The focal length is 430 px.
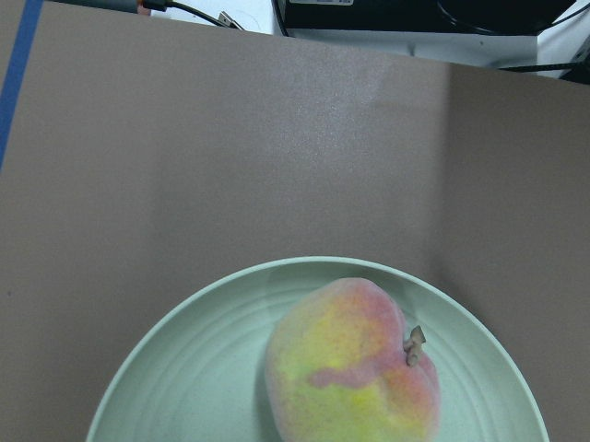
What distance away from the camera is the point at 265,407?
0.745 feet

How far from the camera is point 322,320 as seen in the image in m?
0.17

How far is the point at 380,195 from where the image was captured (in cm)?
25.0

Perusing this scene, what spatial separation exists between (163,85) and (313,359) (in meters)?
0.18

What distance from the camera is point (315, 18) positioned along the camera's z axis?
0.35m

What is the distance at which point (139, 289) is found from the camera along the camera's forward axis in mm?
236

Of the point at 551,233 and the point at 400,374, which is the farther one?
the point at 551,233

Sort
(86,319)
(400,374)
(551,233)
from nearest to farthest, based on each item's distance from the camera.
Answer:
(400,374) → (86,319) → (551,233)

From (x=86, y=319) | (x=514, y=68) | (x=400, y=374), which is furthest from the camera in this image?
(x=514, y=68)

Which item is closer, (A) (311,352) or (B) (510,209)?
(A) (311,352)

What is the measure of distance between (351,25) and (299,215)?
0.20 meters

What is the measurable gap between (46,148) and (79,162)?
2.1cm

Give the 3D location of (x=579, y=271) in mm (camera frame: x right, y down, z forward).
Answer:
(168, 31, 251)

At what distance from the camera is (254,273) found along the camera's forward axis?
0.696 ft

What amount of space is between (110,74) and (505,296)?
0.27 m

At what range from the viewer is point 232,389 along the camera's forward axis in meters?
0.23

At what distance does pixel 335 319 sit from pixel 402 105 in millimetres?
147

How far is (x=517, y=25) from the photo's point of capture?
354mm

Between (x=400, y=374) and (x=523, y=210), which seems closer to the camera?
(x=400, y=374)

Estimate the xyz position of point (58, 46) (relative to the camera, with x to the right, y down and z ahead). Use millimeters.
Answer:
(-140, -102, 250)

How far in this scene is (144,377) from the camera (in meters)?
0.21

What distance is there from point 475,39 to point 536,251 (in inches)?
8.40

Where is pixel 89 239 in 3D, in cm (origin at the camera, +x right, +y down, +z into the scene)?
(-11.5, 1.1, 23.8)
